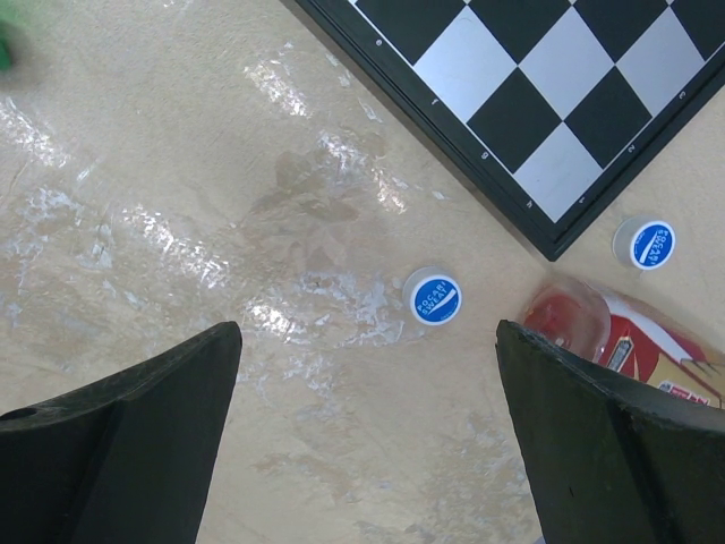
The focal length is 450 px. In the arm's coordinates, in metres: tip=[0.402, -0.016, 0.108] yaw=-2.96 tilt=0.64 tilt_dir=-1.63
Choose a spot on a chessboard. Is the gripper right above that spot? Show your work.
Chessboard: at (549, 99)
Going straight down, the gripper lands at: (337, 267)
Offset right in the image ≈ 0.099 m
Offset up in the image ≈ 0.085 m
Image right, in the arm's axes = (cos(yaw), sin(yaw)) = (cos(-2.96), sin(-2.96)) = (-0.984, -0.181)
Image up, in the arm's axes = (-sin(yaw), cos(yaw)) = (0.181, -0.984)
Move = offset right * image right + offset up * image up = 0.099 * (-0.984, -0.181) + 0.085 * (0.181, -0.984) = (-0.082, -0.102) m
New position = tip + move = (0.402, -0.016) + (-0.082, -0.102) = (0.320, -0.118) m
Distance to move = sqrt((-0.082)^2 + (-0.102)^2) = 0.131 m
Lined up (within 0.02 m)? 0.131 >= 0.02, so no
